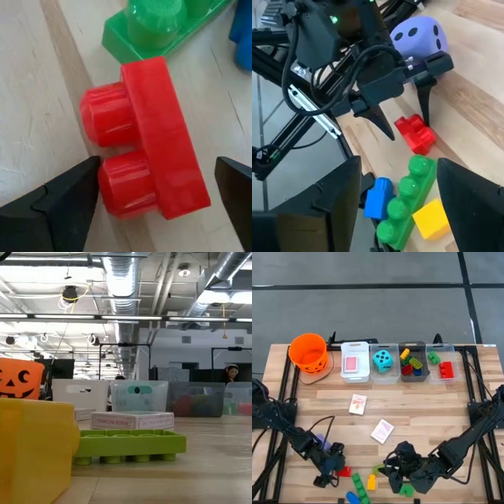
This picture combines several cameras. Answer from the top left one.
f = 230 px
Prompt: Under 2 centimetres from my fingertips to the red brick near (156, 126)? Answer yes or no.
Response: No

